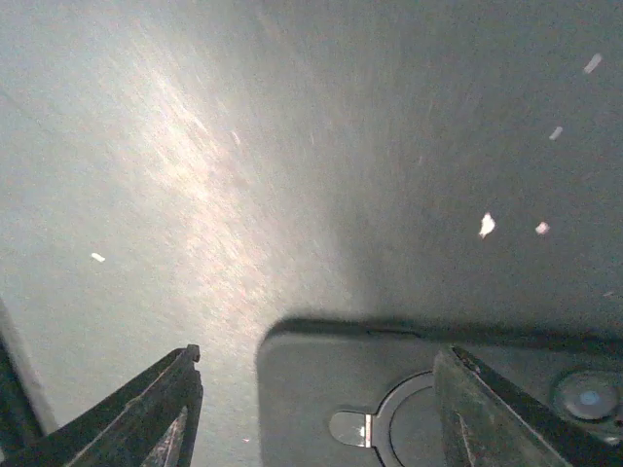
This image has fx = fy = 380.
From the viewpoint of this photo, the point at (53, 399) is 18.9 centimetres away.
Taking depth into account, the point at (275, 295) and the point at (555, 267) are 10.1 centimetres apart.
The point at (275, 295) has a depth from the camera of 15.3 centimetres.
Between the point at (313, 75) and the point at (155, 260), the one that comes first in depth is the point at (313, 75).
